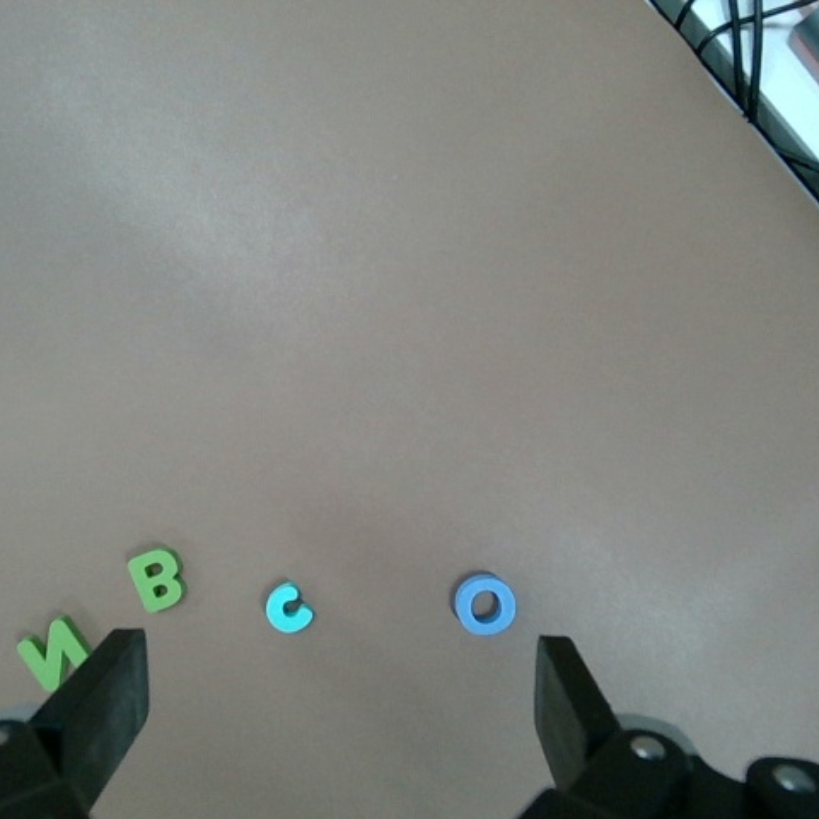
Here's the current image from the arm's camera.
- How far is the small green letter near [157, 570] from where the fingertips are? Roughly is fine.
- I'd put it at 23 cm.
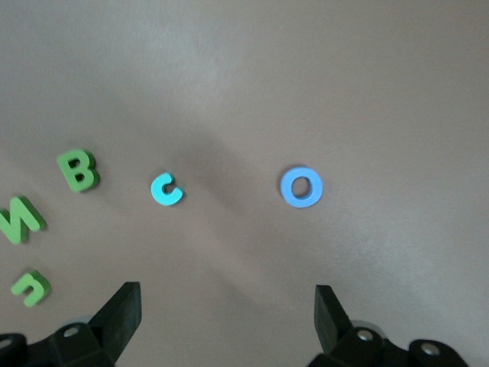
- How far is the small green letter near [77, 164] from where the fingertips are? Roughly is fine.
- I'd put it at 17 cm.
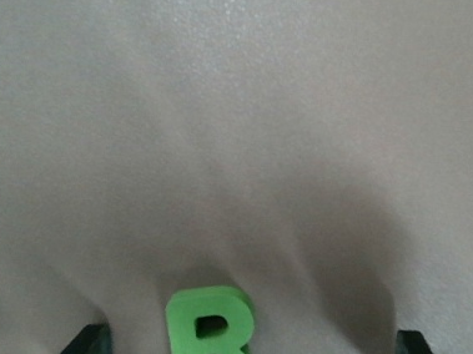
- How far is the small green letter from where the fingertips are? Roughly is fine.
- I'd put it at 3 cm.
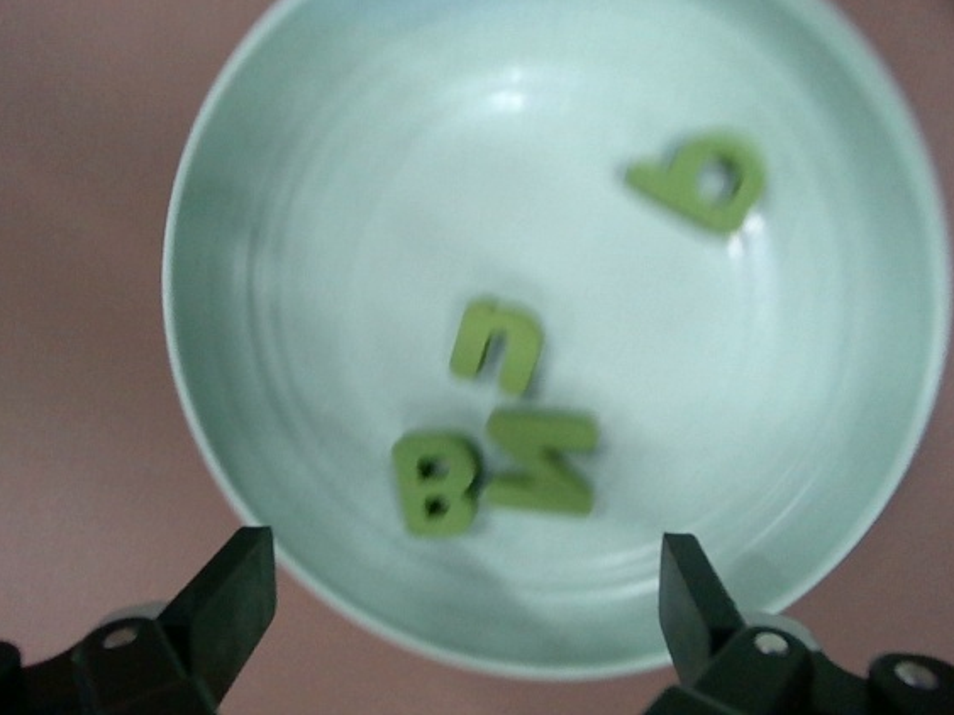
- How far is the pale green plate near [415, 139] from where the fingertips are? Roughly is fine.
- I'd put it at 11 cm.
